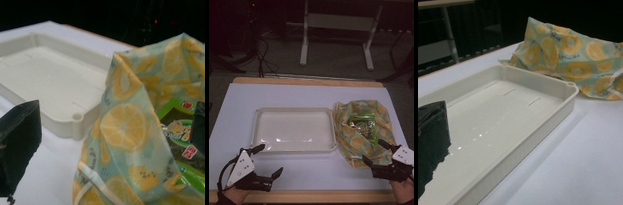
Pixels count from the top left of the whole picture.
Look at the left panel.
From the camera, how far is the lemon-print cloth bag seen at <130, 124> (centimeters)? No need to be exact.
17 centimeters or so.
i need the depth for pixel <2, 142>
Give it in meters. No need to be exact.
The camera is 0.06 meters from pixel <2, 142>.
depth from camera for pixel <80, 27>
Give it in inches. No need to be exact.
66 inches from the camera.
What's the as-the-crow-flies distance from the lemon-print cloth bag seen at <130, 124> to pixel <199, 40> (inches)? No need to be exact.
Roughly 73 inches in a straight line.
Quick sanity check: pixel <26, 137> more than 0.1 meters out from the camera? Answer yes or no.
no
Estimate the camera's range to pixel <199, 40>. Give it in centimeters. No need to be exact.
The camera is 171 centimeters from pixel <199, 40>.
